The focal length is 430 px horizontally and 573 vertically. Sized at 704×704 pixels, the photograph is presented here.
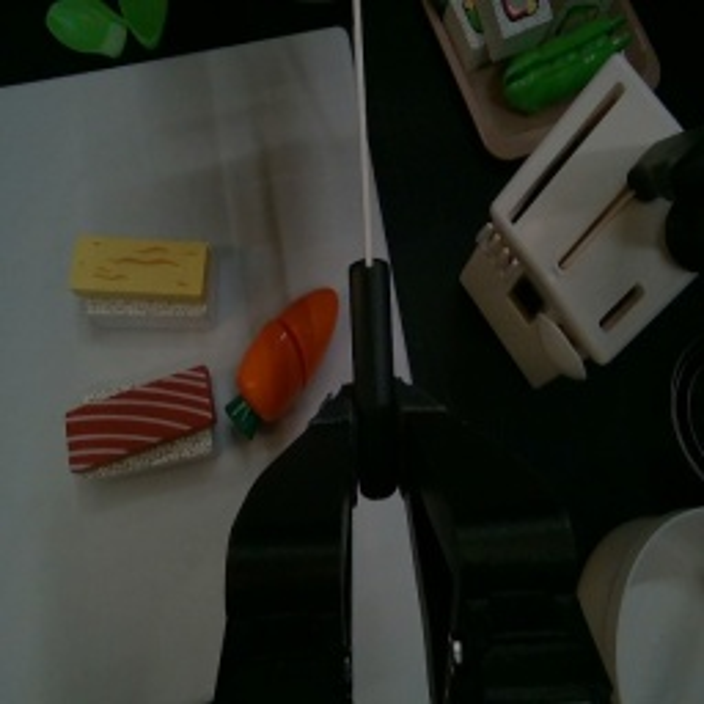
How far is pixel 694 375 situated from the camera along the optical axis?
25.7 cm

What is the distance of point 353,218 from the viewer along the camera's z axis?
31.0cm

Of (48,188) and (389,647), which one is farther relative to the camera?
(48,188)

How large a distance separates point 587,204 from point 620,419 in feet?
0.514

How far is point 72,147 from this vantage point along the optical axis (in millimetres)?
312

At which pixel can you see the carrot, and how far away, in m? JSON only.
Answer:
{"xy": [287, 358], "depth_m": 0.252}

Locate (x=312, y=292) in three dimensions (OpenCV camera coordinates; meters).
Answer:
(-0.024, -0.028, 0.273)

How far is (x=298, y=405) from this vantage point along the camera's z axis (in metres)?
0.278

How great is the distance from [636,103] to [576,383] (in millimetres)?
156

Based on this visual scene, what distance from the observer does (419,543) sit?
11.3cm

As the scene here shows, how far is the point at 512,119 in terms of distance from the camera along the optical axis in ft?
1.062

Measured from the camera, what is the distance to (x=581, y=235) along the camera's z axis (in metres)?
0.182

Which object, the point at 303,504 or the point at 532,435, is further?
the point at 532,435

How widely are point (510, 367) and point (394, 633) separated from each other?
14.7 centimetres

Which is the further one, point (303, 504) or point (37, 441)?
point (37, 441)

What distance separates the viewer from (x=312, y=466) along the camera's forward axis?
0.092 metres

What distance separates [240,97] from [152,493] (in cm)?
22.4

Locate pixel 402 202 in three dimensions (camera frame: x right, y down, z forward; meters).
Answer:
(0.038, -0.083, 0.315)
